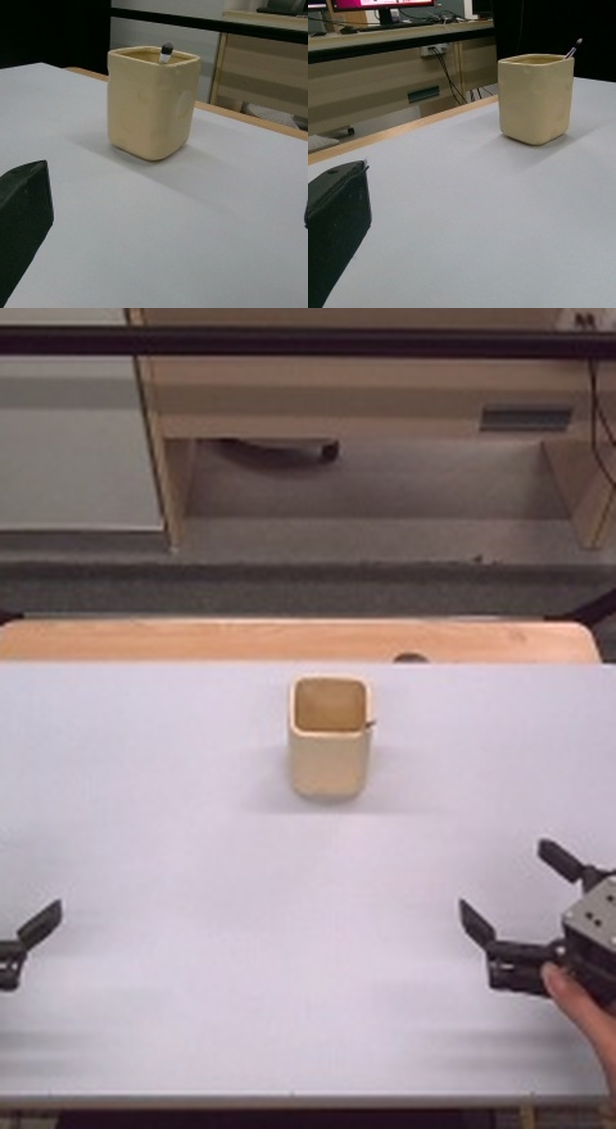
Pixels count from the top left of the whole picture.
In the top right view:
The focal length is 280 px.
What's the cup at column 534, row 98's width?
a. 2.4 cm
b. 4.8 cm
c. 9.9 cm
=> c
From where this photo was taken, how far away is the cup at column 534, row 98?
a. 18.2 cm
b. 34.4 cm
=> b
